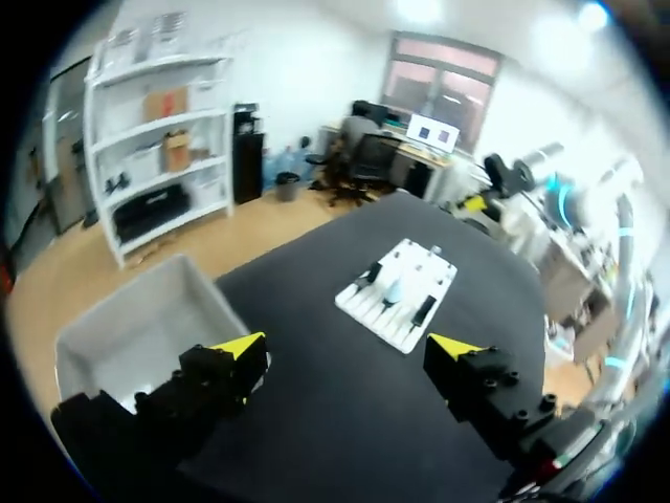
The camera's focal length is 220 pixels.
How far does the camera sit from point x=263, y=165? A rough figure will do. Roughly 1.9 m from the viewpoint.
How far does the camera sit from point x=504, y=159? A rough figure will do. Roughly 2.0 m from the viewpoint.
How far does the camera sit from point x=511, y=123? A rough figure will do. Roughly 1.7 m from the viewpoint.
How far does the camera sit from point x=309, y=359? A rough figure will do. Roughly 0.3 m from the viewpoint.
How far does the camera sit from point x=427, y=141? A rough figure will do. Roughly 2.2 m from the viewpoint.
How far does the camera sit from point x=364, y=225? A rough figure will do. Roughly 0.6 m from the viewpoint.
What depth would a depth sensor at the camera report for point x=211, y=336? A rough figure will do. Estimated at 0.3 m.
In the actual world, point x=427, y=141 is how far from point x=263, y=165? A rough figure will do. Straight line: 1.8 m.
